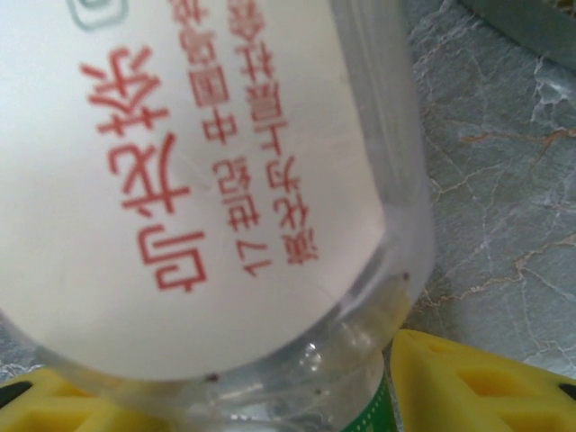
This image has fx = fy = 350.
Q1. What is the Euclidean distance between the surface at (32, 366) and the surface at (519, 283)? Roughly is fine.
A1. ~14 centimetres.

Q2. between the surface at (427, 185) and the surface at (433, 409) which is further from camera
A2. The surface at (427, 185).

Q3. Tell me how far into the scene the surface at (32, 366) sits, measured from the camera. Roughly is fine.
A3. ~11 centimetres.

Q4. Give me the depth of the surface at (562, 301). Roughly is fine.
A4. ~9 centimetres.

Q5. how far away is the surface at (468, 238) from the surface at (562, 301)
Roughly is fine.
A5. ~3 centimetres.

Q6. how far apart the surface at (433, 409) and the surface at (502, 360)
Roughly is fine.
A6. ~2 centimetres.

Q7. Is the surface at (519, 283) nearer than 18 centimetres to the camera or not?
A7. Yes.

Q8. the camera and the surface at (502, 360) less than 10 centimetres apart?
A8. Yes.

